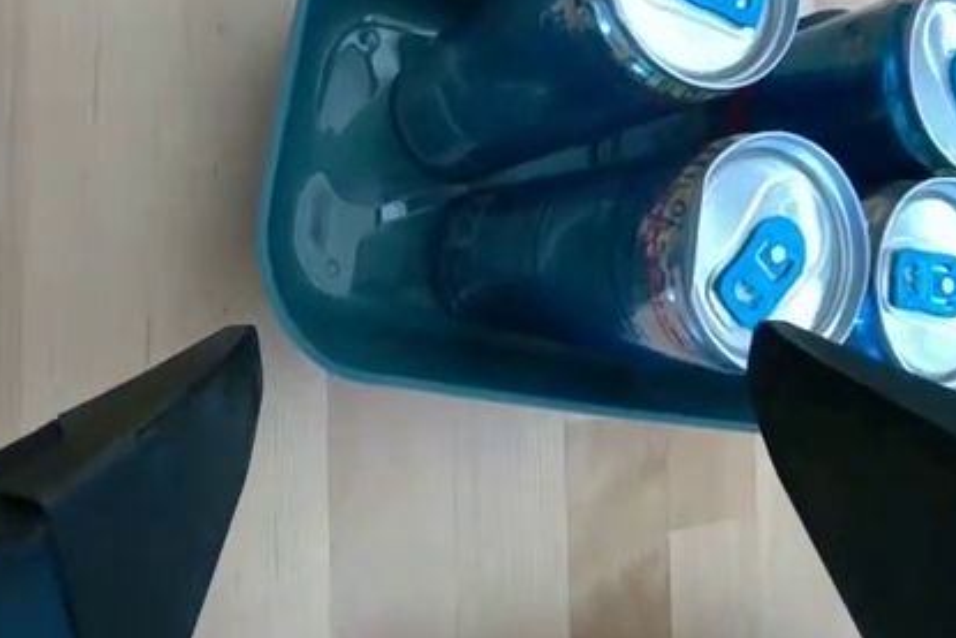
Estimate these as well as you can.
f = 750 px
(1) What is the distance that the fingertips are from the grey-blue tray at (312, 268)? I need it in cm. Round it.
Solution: 16 centimetres
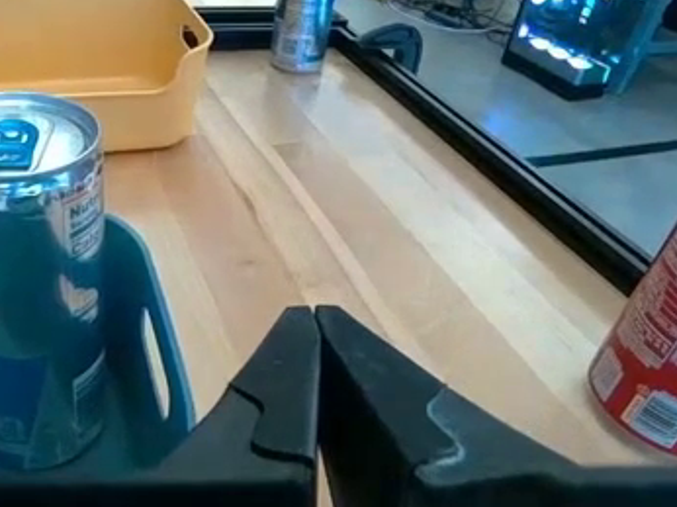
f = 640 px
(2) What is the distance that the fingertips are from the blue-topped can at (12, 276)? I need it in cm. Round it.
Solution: 11 centimetres
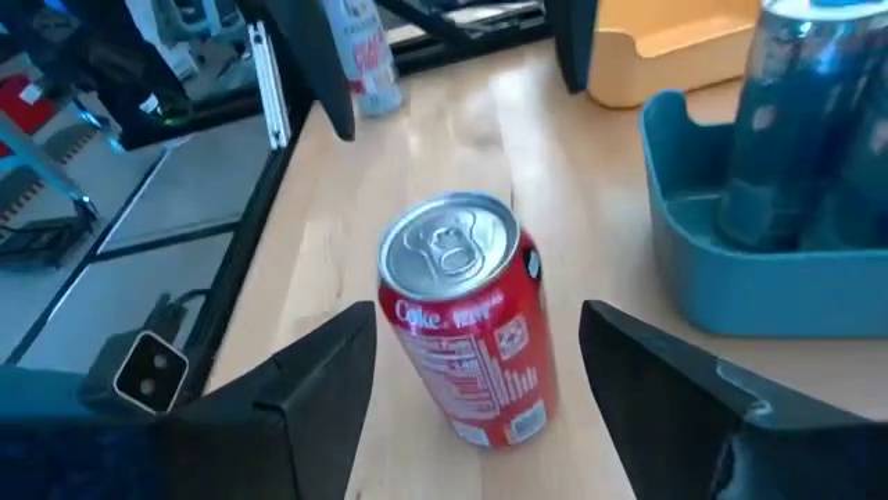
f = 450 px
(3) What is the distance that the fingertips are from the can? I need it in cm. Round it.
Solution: 4 centimetres
